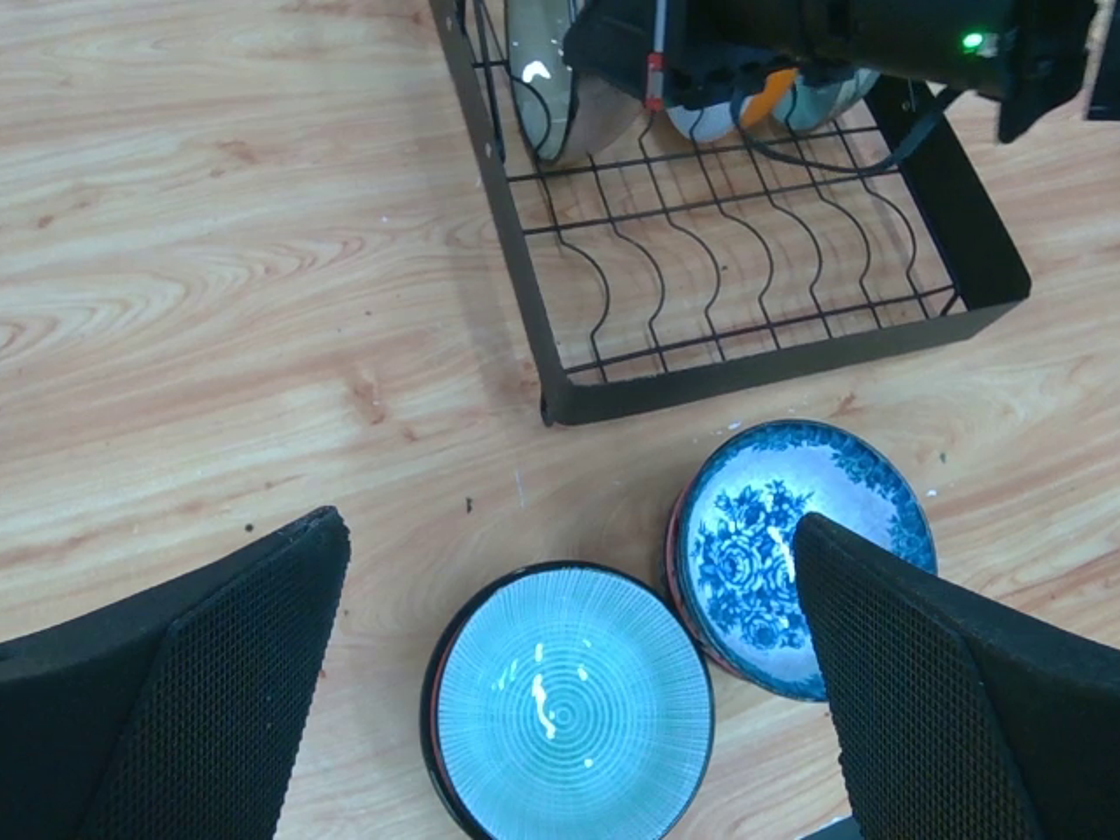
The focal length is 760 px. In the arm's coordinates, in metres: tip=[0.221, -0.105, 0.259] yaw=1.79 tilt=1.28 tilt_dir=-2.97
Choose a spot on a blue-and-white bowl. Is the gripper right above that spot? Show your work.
Blue-and-white bowl: at (797, 468)
Spot straight below the gripper: (511, 637)
Gap right in the image ≈ 0.131 m
Gap up in the image ≈ 0.082 m
Image right, in the arm's axes = (cos(yaw), sin(yaw)) = (cos(1.79), sin(1.79)) = (-0.217, 0.976)
Image up, in the arm's axes = (-sin(yaw), cos(yaw)) = (-0.976, -0.217)
Move = gap right × image right + gap up × image up = 0.131 × (-0.217, 0.976) + 0.082 × (-0.976, -0.217) = (-0.108, 0.110) m
Target = tip + move = (0.221, -0.105) + (-0.108, 0.110) = (0.113, 0.005) m
Length of the move = √((-0.108)² + 0.110²) = 0.154 m
Lined up (within 0.02 m)? 0.154 ≥ 0.02, so no
